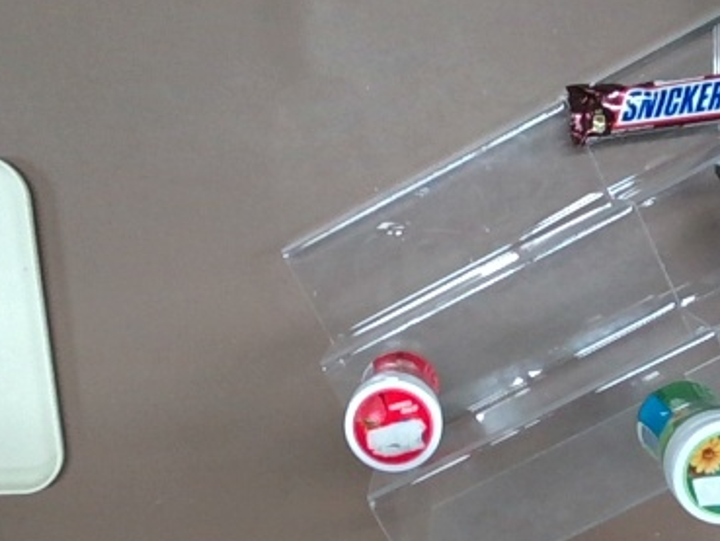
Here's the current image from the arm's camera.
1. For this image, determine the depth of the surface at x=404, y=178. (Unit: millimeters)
570 millimeters
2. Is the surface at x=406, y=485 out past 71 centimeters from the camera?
no
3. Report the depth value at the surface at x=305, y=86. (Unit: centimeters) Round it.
58 centimeters
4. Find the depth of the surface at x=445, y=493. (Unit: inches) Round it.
21 inches
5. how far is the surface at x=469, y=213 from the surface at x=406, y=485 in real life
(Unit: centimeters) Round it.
20 centimeters
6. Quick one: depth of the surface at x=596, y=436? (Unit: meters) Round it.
0.49 meters
